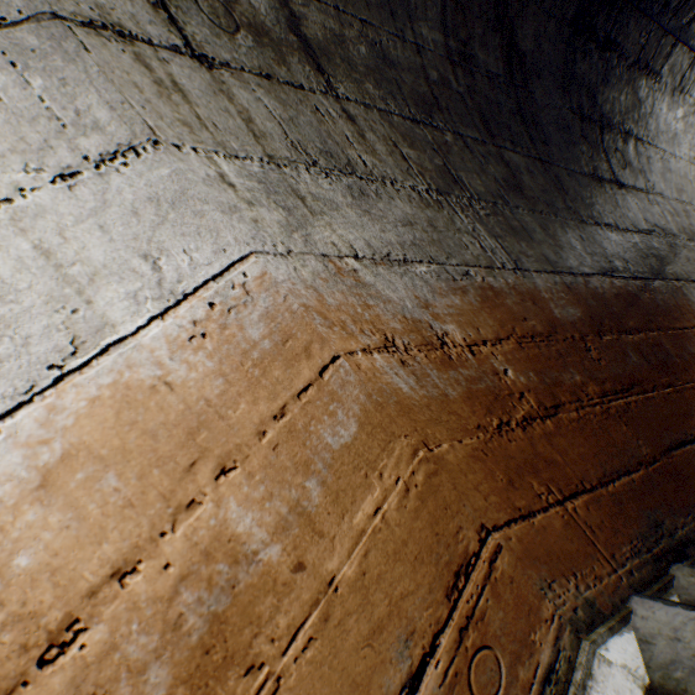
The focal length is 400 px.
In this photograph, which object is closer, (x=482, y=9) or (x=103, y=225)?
(x=103, y=225)

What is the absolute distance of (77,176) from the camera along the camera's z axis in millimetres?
793

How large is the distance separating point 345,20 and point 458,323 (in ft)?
3.35

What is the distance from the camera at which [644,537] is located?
4.86 ft

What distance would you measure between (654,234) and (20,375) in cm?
289

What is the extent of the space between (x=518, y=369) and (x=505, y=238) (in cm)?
52

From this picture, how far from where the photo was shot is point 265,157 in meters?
1.05

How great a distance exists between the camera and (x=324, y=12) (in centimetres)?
119

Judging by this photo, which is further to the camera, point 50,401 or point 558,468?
point 558,468

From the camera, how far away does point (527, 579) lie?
1145 mm

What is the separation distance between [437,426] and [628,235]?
68.9 inches

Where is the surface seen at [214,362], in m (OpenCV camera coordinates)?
(-0.29, 0.03, 0.84)

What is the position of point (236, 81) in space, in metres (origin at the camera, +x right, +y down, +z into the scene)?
(-0.30, -0.73, 1.05)

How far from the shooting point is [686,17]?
6.31 feet

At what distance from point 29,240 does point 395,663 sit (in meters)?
1.15

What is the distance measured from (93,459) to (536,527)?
3.90 feet

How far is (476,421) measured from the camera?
3.95 feet

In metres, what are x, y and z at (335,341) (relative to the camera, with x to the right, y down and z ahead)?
(-0.03, -0.02, 1.02)

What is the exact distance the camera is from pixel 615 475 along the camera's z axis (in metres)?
1.49

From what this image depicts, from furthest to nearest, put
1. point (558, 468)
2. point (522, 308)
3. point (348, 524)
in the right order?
point (522, 308), point (558, 468), point (348, 524)

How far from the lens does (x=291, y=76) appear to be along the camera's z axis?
45.1 inches

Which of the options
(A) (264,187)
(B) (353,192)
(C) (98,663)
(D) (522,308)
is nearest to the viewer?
(C) (98,663)

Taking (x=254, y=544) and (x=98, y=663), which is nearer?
(x=98, y=663)
